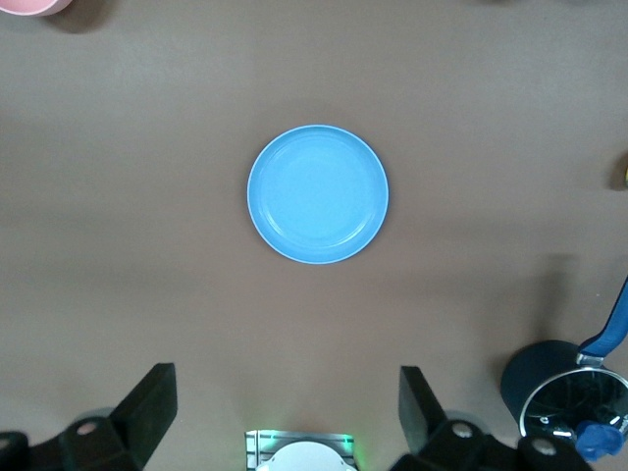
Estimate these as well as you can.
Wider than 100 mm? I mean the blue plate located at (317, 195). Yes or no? yes
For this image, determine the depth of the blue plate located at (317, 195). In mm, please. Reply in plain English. Its depth is about 557 mm.
